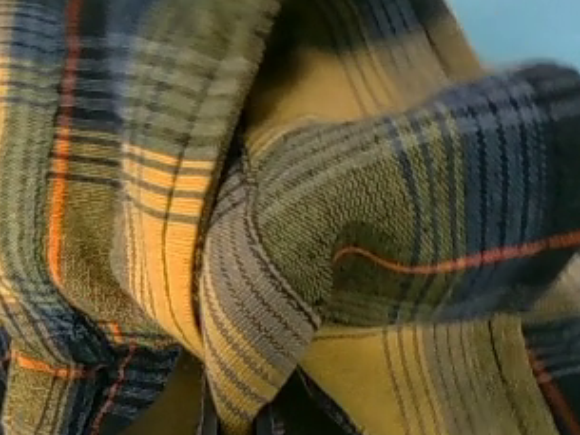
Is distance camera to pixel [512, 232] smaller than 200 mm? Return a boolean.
True
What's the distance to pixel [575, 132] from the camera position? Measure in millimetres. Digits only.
112
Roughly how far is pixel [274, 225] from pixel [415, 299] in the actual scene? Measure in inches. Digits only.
1.2
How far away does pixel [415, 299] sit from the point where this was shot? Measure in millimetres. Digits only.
125
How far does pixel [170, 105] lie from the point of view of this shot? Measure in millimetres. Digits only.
112
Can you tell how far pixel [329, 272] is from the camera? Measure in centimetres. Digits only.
11.4
